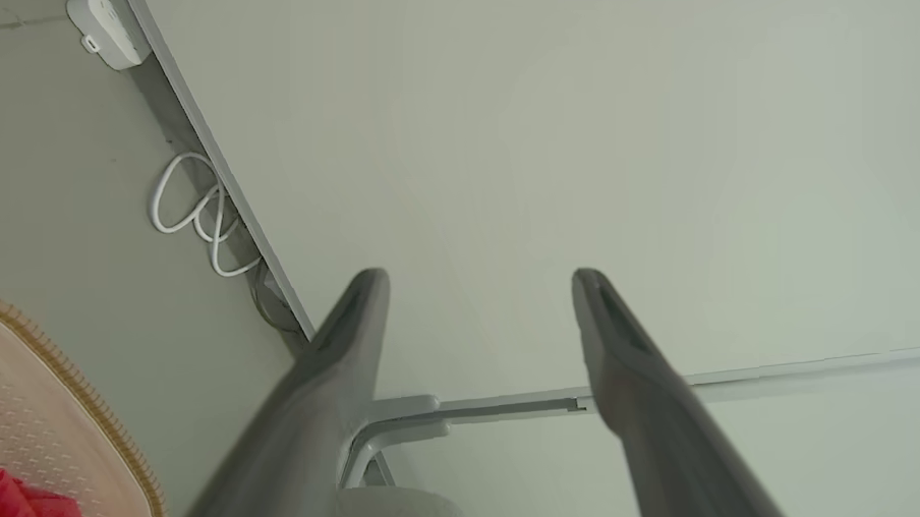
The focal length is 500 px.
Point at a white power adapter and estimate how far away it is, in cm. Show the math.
Position in the image: (98, 7)
Opposite edges: (84, 35), (131, 11)
Apparent size = √((131 − 84)² + (35 − 11)²) = 53 px
True size ≈ 6.2 cm
Distance = focal length × true size ÷ apparent size = 500 × 6.2 ÷ 53 = 58.5 cm
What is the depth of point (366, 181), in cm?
68.9
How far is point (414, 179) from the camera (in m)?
0.686
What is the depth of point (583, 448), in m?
0.980
